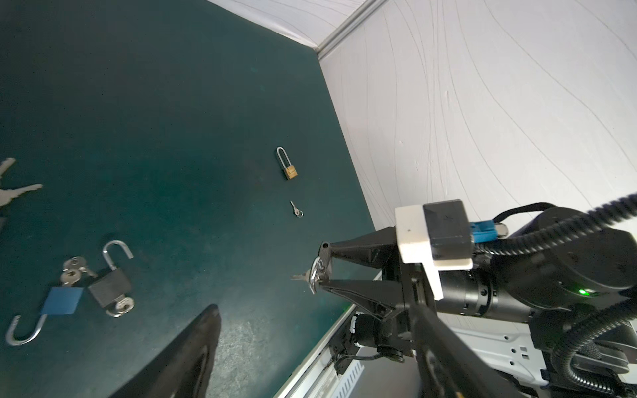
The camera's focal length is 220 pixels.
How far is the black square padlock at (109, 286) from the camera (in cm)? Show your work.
Physical size ≈ 2.7 cm
Edge pixels: (103, 276), (117, 297)
Size in the image = √((117 − 103)² + (297 − 276)²) = 25 px
Depth = focal length × physical size / size in the image = 220 × 2.7 / 25 = 23.8 cm
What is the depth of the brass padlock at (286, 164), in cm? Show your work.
Physical size ≈ 7.6 cm
Edge pixels: (277, 147), (293, 177)
Size in the image = √((293 − 277)² + (177 − 147)²) = 34 px
Depth = focal length × physical size / size in the image = 220 × 7.6 / 34 = 49.2 cm
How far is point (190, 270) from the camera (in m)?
0.33
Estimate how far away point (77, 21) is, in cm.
30.5
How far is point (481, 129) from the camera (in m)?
0.57
